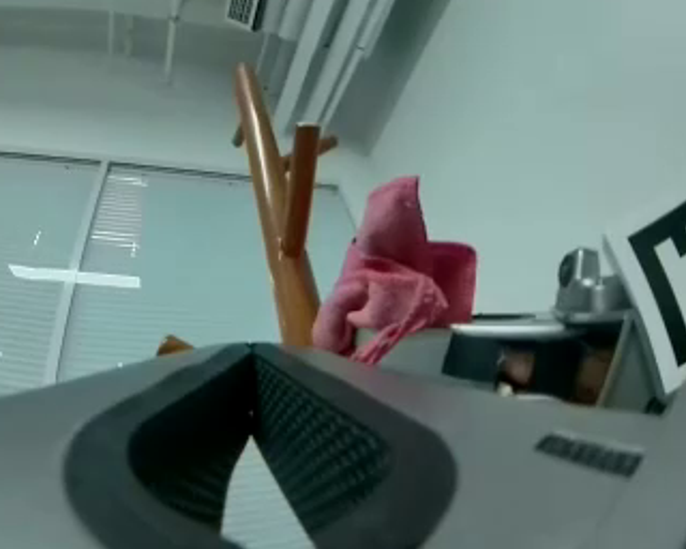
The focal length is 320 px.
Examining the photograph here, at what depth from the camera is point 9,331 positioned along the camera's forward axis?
1.822 ft

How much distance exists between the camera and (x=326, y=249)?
123.5 centimetres

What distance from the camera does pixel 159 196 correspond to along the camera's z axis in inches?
38.96

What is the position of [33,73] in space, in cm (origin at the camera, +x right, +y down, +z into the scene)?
(-150.3, -94.0, 90.6)

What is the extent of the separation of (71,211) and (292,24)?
1208mm

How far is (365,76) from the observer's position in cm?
166.1

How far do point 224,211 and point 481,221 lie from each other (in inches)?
36.38

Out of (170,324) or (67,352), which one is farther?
(170,324)

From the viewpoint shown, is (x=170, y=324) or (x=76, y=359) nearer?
(x=76, y=359)

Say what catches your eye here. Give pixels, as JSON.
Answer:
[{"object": "cloth", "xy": [408, 292]}, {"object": "pole", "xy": [275, 251]}]

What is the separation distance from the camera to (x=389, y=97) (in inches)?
59.97

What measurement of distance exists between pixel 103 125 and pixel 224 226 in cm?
73.2

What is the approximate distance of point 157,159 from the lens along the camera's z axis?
1.055 meters

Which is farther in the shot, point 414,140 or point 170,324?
point 414,140

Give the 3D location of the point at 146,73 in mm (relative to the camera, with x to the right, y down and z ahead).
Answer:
(-1025, -1065, 1292)

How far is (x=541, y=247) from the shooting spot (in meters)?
0.994

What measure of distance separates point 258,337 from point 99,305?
17.90 inches

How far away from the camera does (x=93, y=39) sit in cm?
112.7
